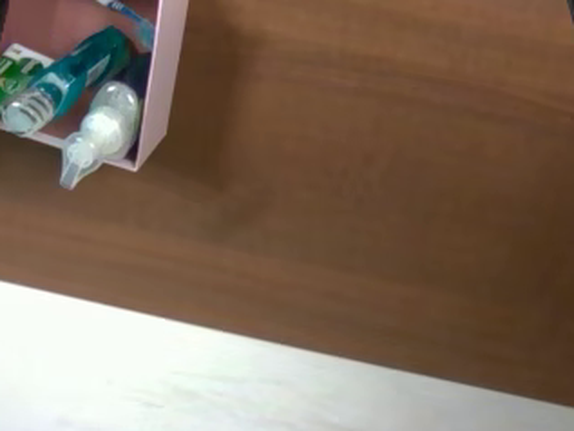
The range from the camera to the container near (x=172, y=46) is 578 millimeters.
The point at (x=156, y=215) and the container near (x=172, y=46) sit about 237 millimeters from each other.
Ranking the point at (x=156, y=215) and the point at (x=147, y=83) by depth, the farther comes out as the point at (x=156, y=215).
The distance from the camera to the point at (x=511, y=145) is 618 millimeters.
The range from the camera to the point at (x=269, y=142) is 660 millimeters.
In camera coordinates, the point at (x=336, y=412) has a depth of 744 millimeters.
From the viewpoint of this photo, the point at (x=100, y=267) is 803 millimeters away.
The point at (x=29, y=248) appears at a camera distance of 805 millimeters.
